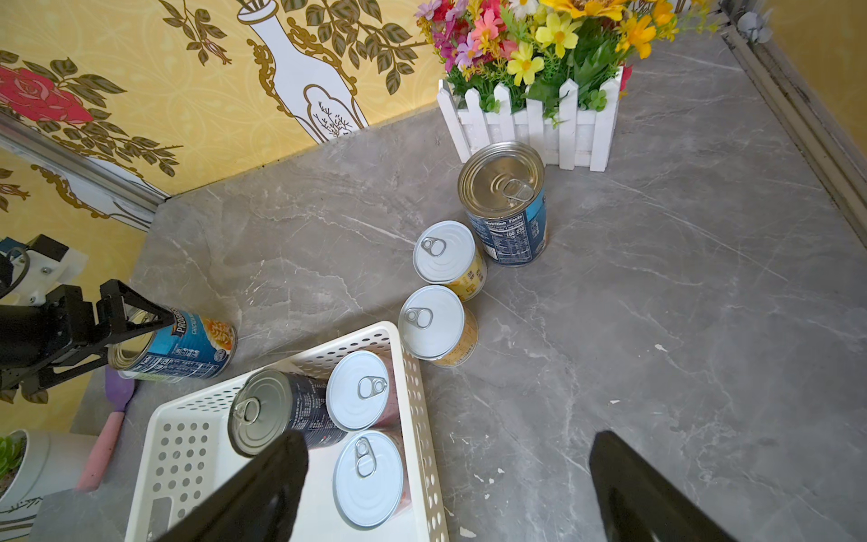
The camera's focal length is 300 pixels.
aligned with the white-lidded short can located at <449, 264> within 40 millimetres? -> no
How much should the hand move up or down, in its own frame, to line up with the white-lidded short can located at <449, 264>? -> down: 58 millimetres
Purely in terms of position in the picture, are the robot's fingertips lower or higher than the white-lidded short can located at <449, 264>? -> lower
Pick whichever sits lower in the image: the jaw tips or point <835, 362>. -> the jaw tips
